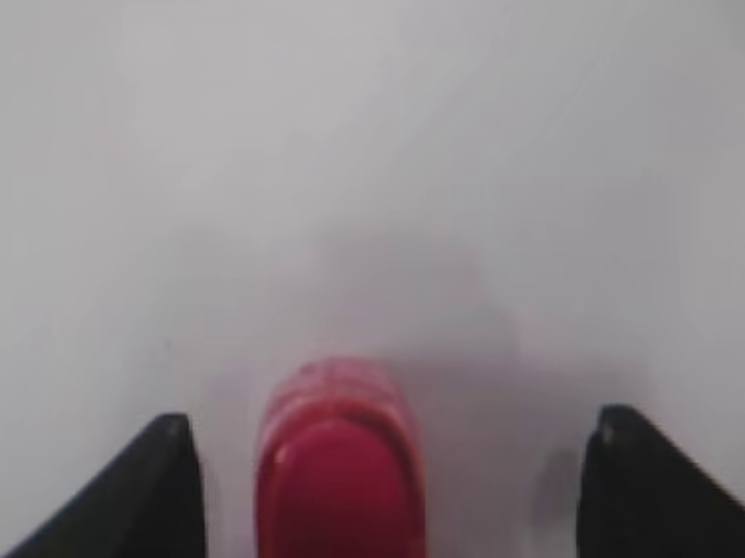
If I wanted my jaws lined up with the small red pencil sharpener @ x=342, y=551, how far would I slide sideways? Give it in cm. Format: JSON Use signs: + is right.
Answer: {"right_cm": -0.5}
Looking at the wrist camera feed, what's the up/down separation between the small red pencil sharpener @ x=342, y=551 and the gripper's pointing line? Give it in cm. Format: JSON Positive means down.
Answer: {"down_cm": 0.6}
